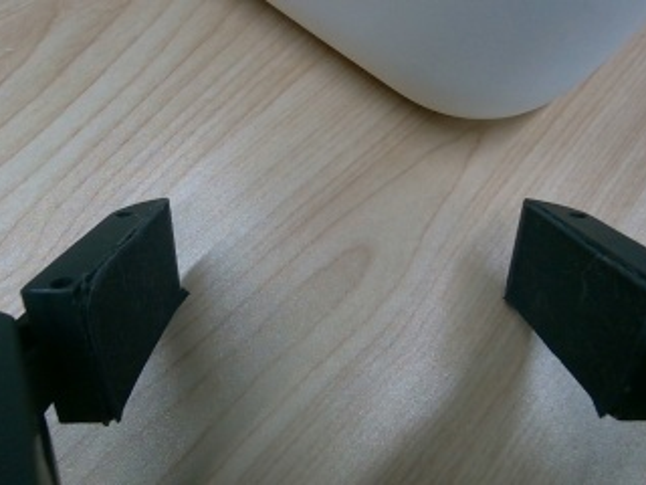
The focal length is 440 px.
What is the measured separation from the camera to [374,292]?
106 mm

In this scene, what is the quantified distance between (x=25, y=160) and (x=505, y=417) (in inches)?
5.38

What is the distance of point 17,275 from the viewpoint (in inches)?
4.11

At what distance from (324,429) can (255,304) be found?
0.032 m

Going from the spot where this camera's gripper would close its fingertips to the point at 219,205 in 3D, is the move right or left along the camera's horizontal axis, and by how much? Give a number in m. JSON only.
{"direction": "left", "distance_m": 0.030}

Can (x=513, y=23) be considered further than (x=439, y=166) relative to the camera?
No

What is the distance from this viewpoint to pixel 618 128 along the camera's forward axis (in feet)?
0.420

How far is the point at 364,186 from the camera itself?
11.8cm

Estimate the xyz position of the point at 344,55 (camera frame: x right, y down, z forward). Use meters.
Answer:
(0.006, -0.055, 0.129)

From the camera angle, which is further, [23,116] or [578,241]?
[23,116]

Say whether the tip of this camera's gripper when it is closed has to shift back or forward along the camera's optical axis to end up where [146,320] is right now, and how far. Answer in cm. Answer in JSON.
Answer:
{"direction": "back", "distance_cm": 3.0}

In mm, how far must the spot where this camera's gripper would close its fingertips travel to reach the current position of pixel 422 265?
24

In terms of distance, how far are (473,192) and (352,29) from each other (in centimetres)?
5.4

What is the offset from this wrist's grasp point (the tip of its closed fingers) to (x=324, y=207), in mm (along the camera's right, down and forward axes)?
(-3, -5, 7)

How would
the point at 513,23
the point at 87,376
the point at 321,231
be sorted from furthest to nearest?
the point at 321,231, the point at 513,23, the point at 87,376

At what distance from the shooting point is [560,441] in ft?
0.309

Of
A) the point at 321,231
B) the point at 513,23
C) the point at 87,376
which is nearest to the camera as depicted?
the point at 87,376

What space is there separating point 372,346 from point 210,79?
9.0 centimetres

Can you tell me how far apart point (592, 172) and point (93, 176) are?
0.136 m

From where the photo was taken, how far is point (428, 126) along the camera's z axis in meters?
0.126

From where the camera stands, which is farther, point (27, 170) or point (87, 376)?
point (27, 170)

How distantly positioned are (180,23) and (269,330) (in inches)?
4.04

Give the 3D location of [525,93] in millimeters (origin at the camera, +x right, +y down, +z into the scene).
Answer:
(51, -37, 109)

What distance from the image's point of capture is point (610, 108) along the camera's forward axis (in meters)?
0.131

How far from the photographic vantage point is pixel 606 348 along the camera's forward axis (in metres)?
0.069

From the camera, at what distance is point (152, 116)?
4.88 inches

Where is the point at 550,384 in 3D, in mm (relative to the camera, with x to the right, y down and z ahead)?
(51, 32, 99)
